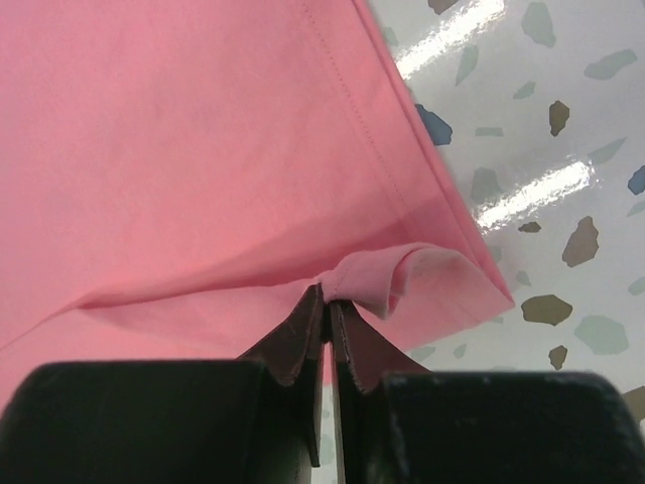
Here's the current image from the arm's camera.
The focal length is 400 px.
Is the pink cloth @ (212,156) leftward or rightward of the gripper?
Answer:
Left.
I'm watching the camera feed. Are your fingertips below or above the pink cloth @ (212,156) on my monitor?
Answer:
Below.
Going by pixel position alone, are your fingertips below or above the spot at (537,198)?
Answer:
Below.
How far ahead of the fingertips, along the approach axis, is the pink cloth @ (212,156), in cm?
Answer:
7.7cm.
